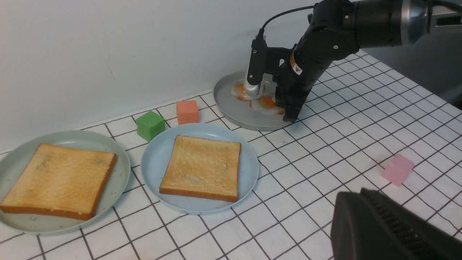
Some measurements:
1. From the image, estimate how long the pink block really is.
About 1.9 inches, I think.
